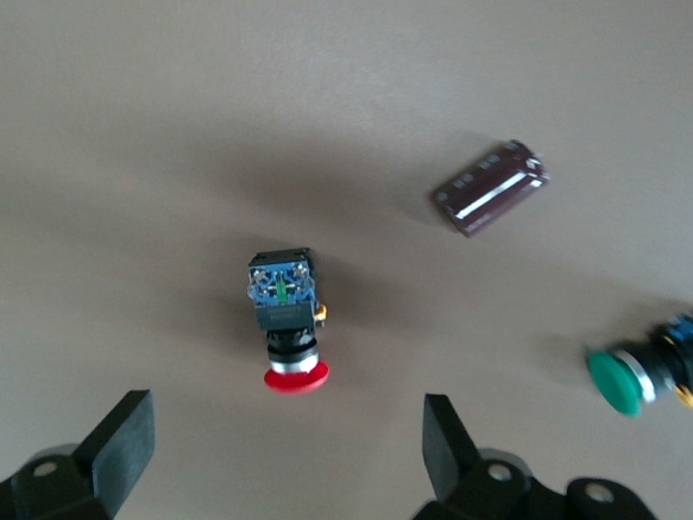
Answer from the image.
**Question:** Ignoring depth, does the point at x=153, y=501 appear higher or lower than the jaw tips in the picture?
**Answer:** Lower.

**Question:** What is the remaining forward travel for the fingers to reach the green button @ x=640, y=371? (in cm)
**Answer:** Around 9.1 centimeters.

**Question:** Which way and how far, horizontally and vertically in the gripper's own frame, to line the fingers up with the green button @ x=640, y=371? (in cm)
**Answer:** Right 19.2 centimeters / down 2.8 centimeters.

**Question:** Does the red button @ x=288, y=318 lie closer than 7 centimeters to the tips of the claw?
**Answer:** No.

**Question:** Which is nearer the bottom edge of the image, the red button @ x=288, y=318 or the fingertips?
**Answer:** The fingertips.

